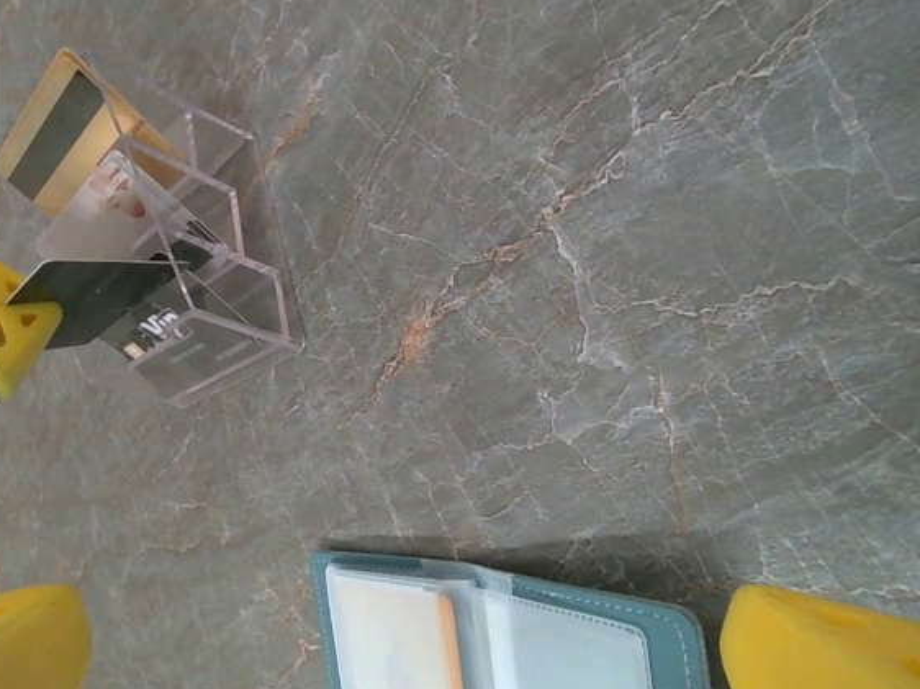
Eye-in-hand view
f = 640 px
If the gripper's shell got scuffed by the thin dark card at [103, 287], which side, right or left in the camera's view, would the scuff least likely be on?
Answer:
right
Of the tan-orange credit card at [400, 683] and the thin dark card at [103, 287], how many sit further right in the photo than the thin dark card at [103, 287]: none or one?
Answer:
one
